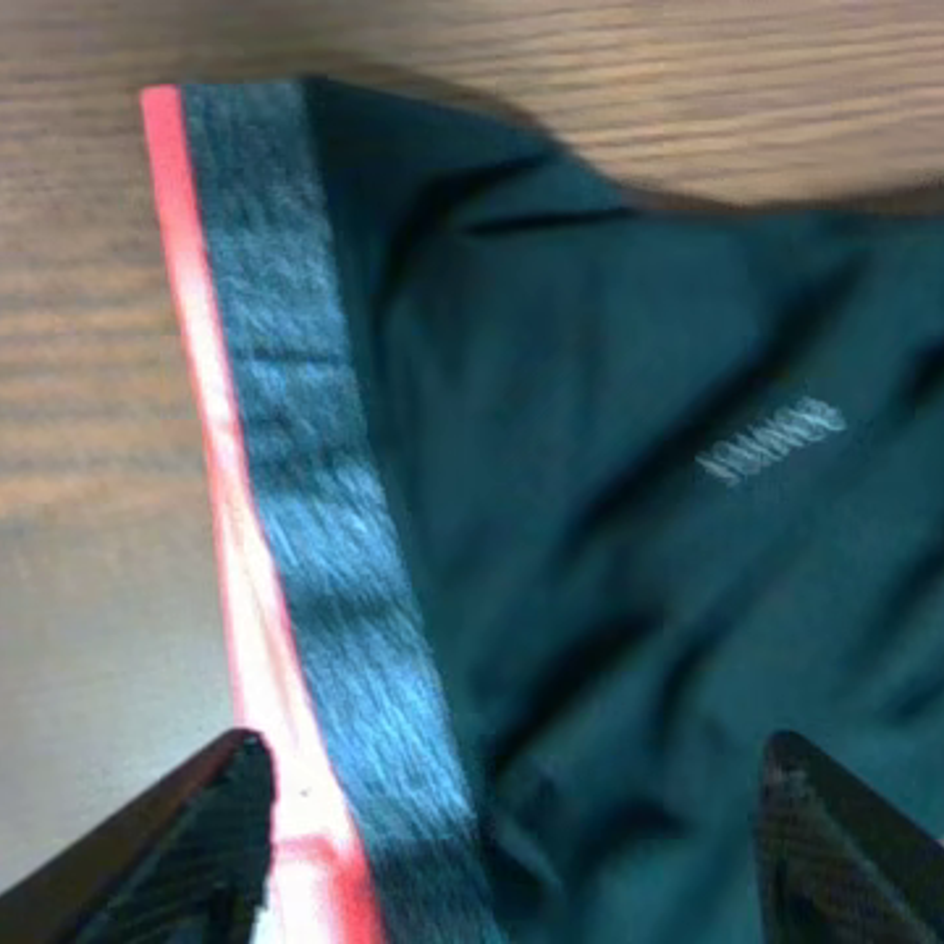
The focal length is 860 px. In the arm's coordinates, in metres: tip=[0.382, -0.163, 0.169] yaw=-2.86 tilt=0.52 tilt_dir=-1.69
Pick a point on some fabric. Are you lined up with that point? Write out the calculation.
Fabric: at (719, 481)
Spot straight below the gripper: (375, 591)
Error right in the picture ≈ 0.115 m
Error up in the picture ≈ 0.035 m
Picture right, in the arm's axes = (cos(yaw), sin(yaw)) = (cos(-2.86), sin(-2.86)) = (-0.961, -0.278)
Picture up, in the arm's axes = (-sin(yaw), cos(yaw)) = (0.278, -0.961)
Move = error right × picture right + error up × picture up = 0.115 × (-0.961, -0.278) + 0.035 × (0.278, -0.961) = (-0.101, -0.066) m
New position = tip + move = (0.382, -0.163) + (-0.101, -0.066) = (0.281, -0.229) m
Distance to move = √((-0.101)² + (-0.066)²) = 0.121 m
Lined up (within 0.02 m)? 0.121 ≥ 0.02, so no
